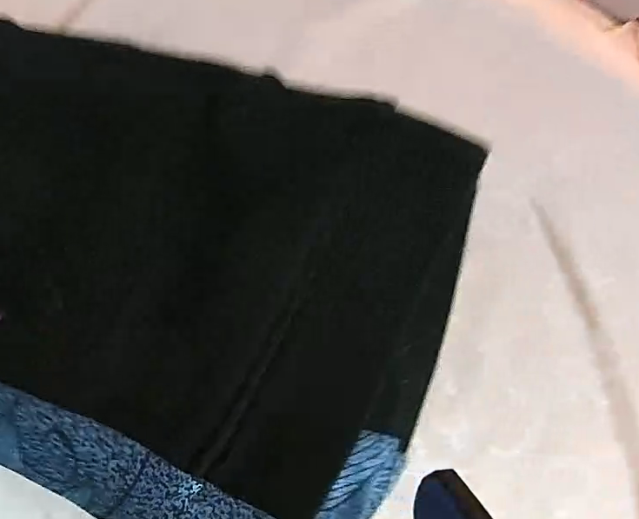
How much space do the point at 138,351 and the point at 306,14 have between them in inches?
10.11

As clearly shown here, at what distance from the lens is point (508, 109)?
1.075 ft

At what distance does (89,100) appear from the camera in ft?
0.73

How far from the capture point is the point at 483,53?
1.122 ft

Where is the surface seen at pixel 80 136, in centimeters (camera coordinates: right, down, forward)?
(-10.2, -5.7, 21.5)

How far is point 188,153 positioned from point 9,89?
10.5 cm

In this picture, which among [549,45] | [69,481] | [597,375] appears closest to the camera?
[69,481]

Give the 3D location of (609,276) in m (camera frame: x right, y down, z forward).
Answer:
(0.182, 0.005, 0.298)

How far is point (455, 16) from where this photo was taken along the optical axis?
35.0 cm

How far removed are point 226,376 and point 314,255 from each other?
5.6 cm

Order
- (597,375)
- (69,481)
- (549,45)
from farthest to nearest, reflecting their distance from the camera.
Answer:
1. (549,45)
2. (597,375)
3. (69,481)

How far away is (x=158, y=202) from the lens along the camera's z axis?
203 mm

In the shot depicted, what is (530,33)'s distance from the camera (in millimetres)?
358

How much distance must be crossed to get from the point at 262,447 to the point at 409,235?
0.10 m

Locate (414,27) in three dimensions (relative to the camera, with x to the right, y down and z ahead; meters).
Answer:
(0.071, -0.158, 0.340)

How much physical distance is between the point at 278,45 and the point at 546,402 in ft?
0.85

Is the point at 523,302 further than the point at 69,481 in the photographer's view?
Yes

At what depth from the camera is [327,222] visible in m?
0.21

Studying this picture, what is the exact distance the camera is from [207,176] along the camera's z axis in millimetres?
210

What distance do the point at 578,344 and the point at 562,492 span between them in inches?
3.15

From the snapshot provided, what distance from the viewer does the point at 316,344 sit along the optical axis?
0.19 meters

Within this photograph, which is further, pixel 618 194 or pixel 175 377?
pixel 618 194

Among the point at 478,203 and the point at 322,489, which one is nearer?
the point at 322,489
